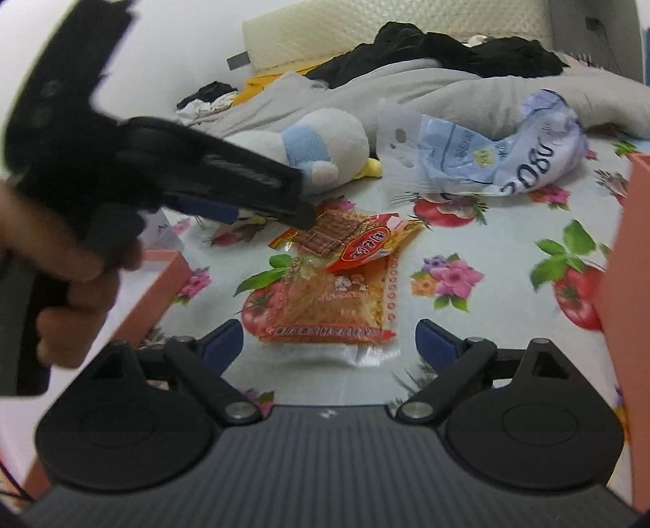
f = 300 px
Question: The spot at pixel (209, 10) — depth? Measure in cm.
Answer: about 139.3 centimetres

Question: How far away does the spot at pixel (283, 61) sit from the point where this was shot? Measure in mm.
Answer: about 1510 millimetres

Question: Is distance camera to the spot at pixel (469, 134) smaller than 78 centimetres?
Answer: yes

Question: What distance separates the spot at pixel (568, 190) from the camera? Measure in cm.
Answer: about 27.1 centimetres

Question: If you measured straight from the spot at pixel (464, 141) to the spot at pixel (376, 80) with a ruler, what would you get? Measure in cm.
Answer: about 21.1 centimetres

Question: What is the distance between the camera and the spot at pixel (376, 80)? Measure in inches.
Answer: about 18.1 inches

